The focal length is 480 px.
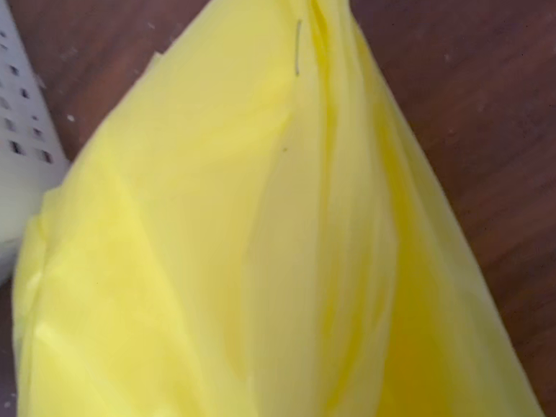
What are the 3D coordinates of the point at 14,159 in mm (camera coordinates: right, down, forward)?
(-102, -17, 185)

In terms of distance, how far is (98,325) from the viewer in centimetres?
14.9

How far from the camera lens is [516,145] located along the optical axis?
137 mm

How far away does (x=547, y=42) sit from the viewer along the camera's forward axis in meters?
0.134

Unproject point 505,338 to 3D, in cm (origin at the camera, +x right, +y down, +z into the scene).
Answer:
(6.0, 3.3, 13.0)

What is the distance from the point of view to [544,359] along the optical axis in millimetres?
132

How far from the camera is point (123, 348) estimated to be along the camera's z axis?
0.141 m

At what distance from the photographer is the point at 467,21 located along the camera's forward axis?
14.3cm

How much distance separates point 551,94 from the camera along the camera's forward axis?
0.133 metres

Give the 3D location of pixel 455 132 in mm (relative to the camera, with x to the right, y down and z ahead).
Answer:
(50, -19, 143)

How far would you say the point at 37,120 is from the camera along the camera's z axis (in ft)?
0.704

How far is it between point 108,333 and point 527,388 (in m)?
0.120

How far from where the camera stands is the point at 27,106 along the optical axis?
21.2 centimetres
